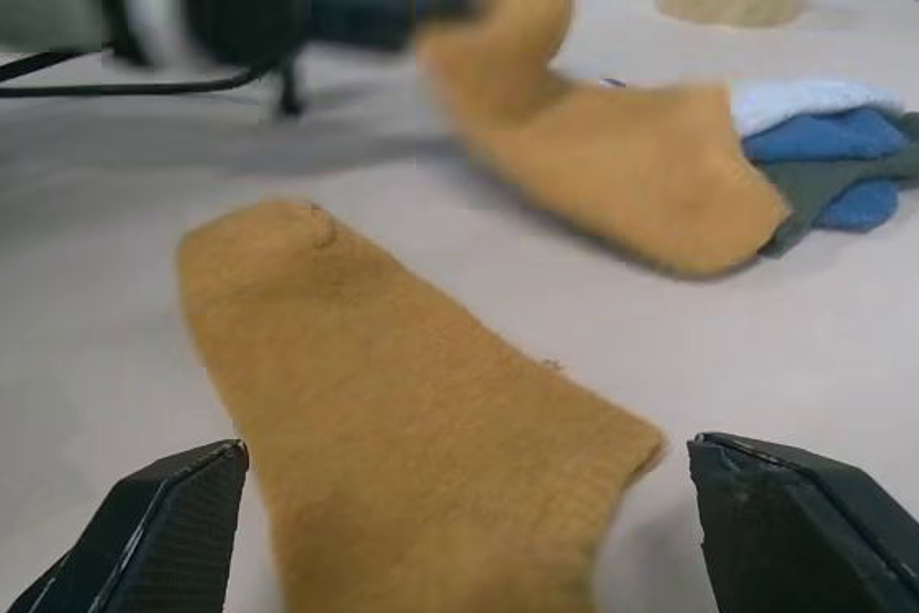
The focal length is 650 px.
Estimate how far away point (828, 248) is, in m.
0.228
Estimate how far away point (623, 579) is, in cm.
12.7
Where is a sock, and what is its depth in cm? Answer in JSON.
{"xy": [443, 479], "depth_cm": 14.1}
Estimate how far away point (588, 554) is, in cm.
12.3
